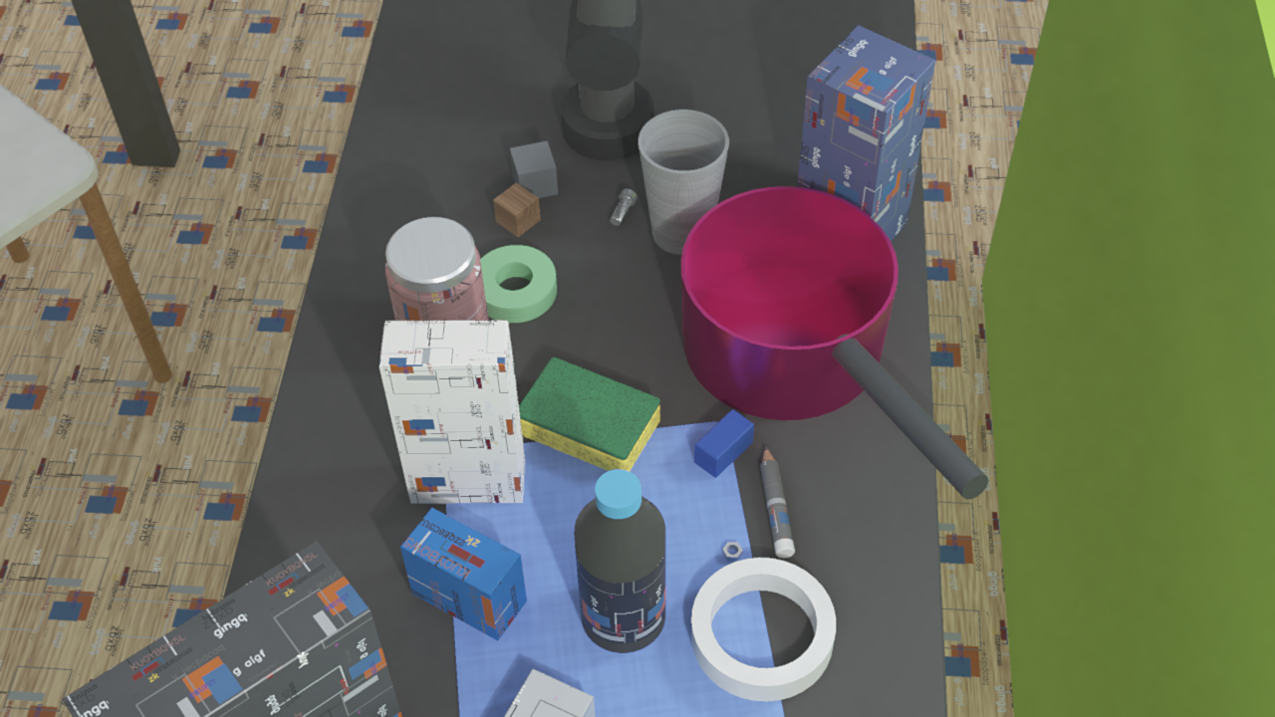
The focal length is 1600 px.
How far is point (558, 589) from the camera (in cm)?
118.4
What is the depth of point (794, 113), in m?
1.496
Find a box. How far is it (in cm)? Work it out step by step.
Location: (867, 125)
Edges: (848, 201), (878, 33)
Size in pixels = √((878 - 848)² + (201 - 33)²) = 171 px
Physical size ≈ 13.7 cm
Distance = focal length · physical size / size in pixels = 1600 · 13.7 / 171 = 128.2 cm
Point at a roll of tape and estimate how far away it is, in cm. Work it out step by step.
Location: (770, 581)
Edges: (691, 629), (835, 629)
Size in pixels = 835 - 691 = 144 px
Physical size ≈ 10.2 cm
Distance = focal length · physical size / size in pixels = 1600 · 10.2 / 144 = 113.3 cm
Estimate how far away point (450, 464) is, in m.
1.189
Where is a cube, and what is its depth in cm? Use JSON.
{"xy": [517, 209], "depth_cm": 138.6}
